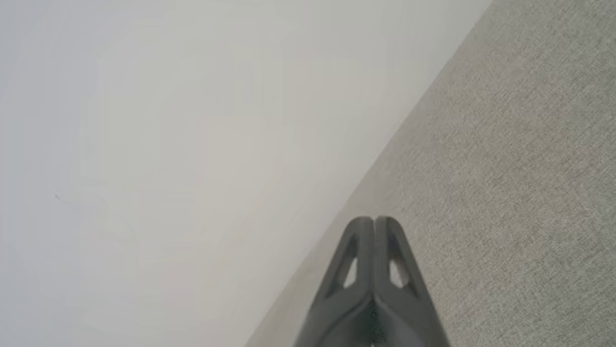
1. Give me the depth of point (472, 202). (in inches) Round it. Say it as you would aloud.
ten inches
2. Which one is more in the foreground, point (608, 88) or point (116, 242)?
point (608, 88)
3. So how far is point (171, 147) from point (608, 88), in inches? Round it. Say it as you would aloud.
twenty inches
